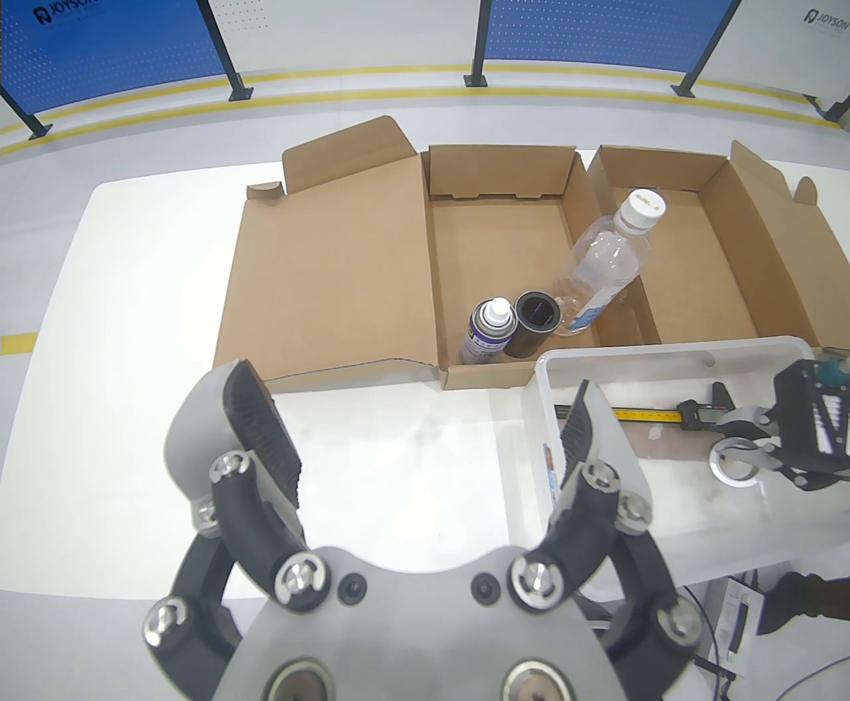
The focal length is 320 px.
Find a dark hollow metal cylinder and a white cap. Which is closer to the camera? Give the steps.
Dark hollow metal cylinder: pixel (538, 312), depth ≈ 34.0 cm
White cap: pixel (641, 210), depth ≈ 23.5 cm
Depths: 23.5 < 34.0
Closer: white cap
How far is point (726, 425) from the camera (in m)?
0.318
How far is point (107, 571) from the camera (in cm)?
30.2
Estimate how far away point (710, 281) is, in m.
0.429
